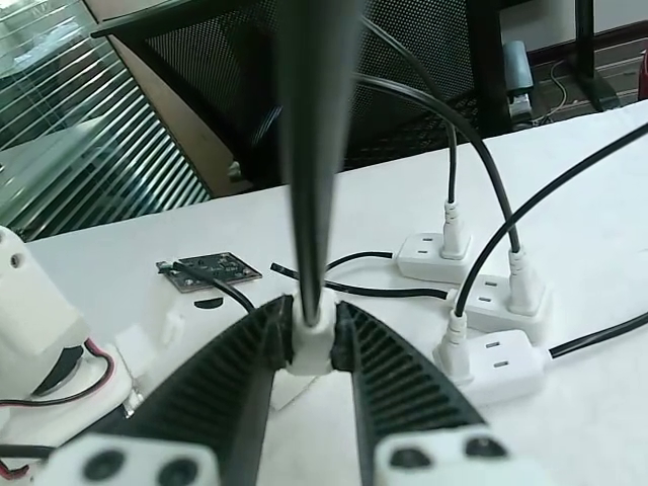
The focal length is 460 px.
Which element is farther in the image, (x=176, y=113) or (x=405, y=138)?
(x=176, y=113)

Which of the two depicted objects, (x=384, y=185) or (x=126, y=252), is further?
(x=126, y=252)

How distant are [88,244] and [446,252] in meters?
0.448

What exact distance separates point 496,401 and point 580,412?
0.125ft

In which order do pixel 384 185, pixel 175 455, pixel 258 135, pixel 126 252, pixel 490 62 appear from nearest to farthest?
pixel 175 455
pixel 384 185
pixel 126 252
pixel 490 62
pixel 258 135

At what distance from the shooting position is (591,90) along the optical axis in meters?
1.607

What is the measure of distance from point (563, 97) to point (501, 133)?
1172mm

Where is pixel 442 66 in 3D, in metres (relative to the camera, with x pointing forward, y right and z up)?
(0.619, 0.148, 0.239)

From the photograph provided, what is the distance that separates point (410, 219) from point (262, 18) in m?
0.422

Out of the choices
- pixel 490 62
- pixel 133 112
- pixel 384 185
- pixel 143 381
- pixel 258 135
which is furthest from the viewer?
pixel 133 112

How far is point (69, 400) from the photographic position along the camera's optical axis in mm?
179

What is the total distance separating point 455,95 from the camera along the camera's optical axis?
0.654 m

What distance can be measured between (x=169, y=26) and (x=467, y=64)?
16.41 inches

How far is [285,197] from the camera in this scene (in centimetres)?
47.0

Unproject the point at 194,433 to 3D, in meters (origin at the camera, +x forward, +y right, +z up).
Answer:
(0.081, -0.024, -0.034)

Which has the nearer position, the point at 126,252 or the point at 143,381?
the point at 143,381

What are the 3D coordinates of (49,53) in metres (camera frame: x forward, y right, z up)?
(0.968, -0.602, 0.403)

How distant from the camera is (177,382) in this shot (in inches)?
3.67

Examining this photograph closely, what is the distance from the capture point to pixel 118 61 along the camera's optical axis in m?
1.126

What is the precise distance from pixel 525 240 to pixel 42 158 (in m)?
0.958

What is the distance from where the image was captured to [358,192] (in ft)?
1.404

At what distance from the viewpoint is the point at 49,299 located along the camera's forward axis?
17.3 centimetres

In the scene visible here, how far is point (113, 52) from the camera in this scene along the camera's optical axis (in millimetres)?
1116
